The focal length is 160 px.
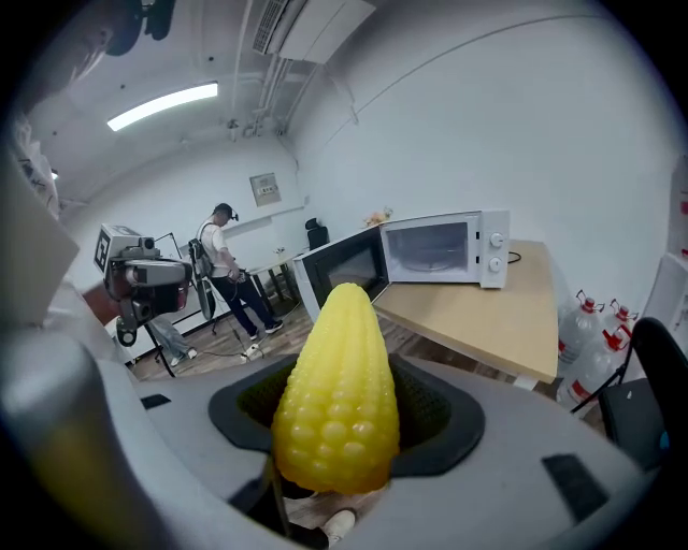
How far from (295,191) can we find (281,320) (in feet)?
7.674

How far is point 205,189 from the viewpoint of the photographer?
6.385 ft

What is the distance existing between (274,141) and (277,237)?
1.885m

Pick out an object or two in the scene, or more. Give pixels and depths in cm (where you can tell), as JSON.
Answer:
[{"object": "white microwave", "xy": [441, 248], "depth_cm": 71.8}, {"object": "person", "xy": [226, 269], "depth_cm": 133.4}, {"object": "corn", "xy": [335, 392]}]

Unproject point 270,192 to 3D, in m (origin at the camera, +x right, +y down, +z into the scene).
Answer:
(-1.327, -1.454, 2.571)

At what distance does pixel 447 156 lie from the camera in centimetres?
88.1

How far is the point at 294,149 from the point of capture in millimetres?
2517

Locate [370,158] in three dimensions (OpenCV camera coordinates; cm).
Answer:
(25.8, -117.6, 143.2)

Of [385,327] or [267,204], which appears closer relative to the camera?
[385,327]

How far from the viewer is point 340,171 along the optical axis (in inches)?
73.46

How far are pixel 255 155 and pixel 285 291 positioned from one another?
2520 millimetres

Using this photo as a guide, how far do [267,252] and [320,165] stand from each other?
5.608 ft

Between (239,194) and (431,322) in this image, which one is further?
(239,194)

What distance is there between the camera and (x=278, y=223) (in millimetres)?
2766

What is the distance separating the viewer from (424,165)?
3.468ft

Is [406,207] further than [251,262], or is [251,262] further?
[251,262]

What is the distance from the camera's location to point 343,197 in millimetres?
2028

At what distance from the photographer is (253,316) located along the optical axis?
222.5 centimetres
